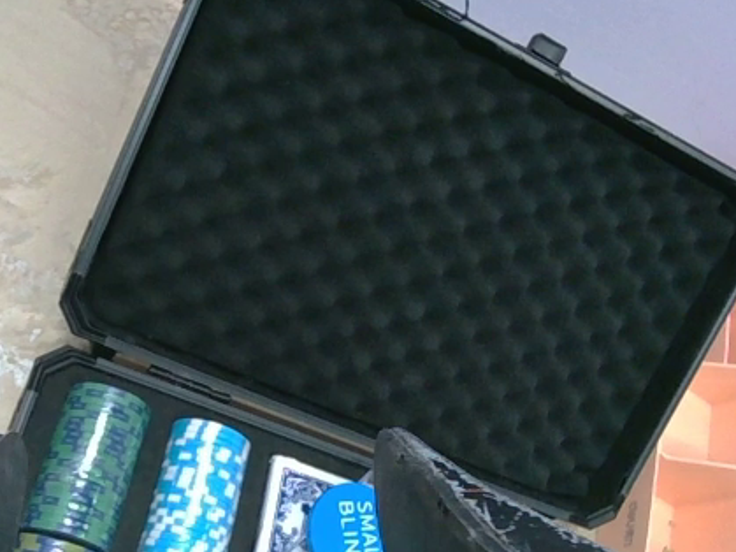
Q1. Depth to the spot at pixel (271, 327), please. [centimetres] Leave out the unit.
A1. 38.3

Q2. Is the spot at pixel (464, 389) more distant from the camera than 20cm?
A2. Yes

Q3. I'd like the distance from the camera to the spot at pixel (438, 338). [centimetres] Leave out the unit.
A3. 41.8

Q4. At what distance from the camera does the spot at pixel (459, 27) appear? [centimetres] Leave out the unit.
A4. 37.4

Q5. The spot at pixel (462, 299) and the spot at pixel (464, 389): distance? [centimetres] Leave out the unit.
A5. 5.0

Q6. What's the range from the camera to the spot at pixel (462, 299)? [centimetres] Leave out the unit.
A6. 41.9

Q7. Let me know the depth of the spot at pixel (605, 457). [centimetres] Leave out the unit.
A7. 46.4

